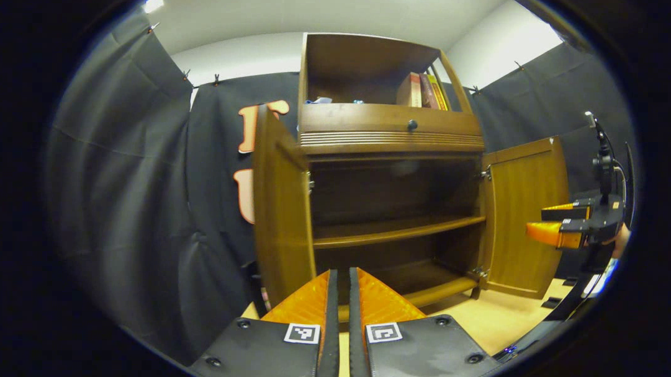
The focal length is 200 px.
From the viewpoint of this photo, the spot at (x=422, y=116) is 0.481 m away.
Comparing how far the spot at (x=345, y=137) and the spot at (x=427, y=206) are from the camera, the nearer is the spot at (x=345, y=137).
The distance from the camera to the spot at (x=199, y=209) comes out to 0.795 m.
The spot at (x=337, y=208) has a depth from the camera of 0.751 m.
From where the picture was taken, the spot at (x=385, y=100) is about 0.872 m away.
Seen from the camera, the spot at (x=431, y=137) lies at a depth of 0.472 m.
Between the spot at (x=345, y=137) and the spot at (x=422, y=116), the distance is 0.239 m.
